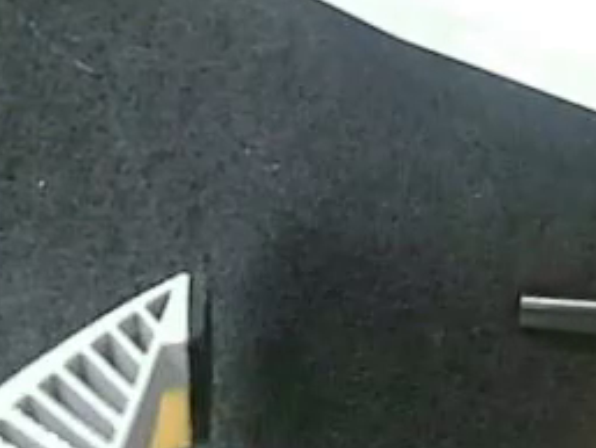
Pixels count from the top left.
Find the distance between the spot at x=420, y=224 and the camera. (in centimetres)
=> 15.6
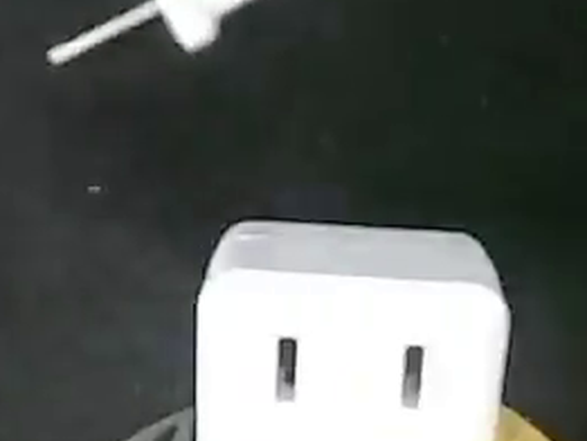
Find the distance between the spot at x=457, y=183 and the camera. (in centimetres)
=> 13.7
